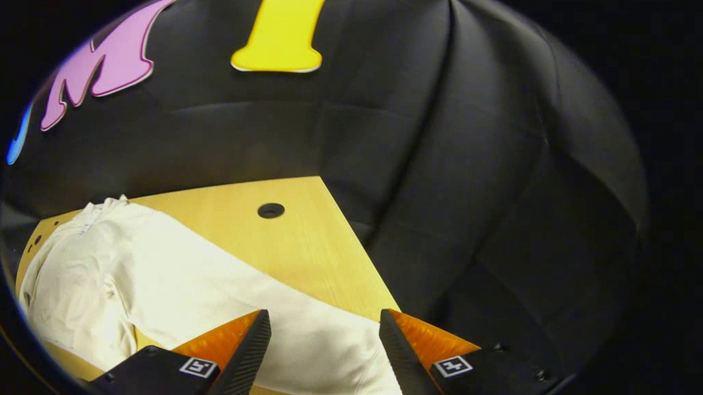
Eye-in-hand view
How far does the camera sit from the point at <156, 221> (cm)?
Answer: 31.1
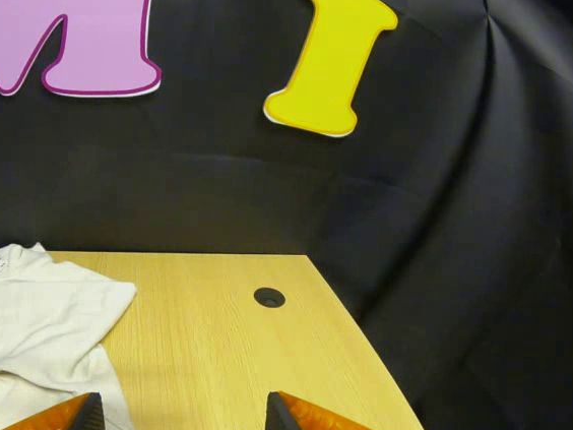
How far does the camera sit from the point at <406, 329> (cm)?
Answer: 71.6
